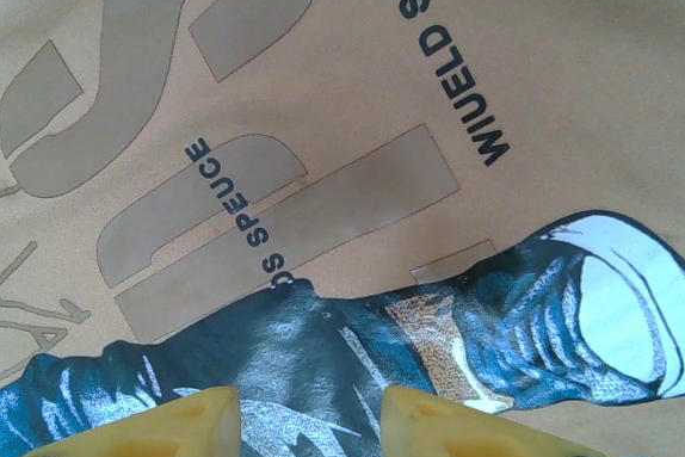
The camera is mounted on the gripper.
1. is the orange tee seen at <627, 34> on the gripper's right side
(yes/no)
Yes.
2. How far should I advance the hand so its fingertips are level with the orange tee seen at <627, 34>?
29 mm.
